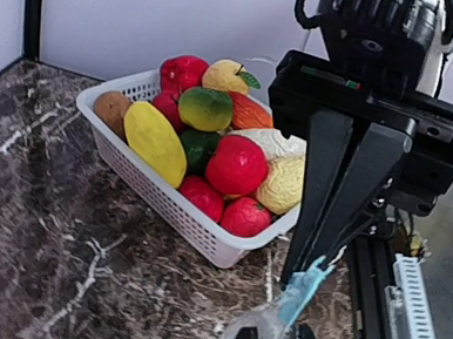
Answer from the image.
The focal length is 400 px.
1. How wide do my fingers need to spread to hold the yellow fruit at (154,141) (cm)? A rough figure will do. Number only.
5
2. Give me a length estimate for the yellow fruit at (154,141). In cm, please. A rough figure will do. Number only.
10
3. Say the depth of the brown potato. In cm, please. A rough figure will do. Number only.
53
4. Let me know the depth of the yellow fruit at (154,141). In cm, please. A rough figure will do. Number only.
47
